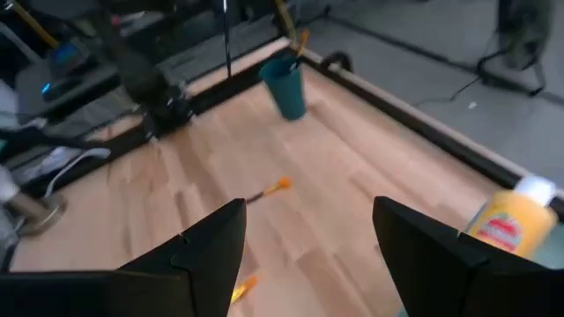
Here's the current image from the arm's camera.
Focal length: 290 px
Input: In which lateral direction, left or right, does the dark teal cup sit relative to the gripper?
Output: Left.
Input: need to line up on the yellow bottle, how much each way
Give it in mm. No need to be exact.
Output: Right: 186 millimetres, down: 84 millimetres.
Input: What's the depth of the dark teal cup in this frame, in mm? No need to be exact.
Output: 515 millimetres.
Input: Depth estimate for the yellow bottle, please. Give it in mm. No need to be exact.
Output: 245 millimetres.
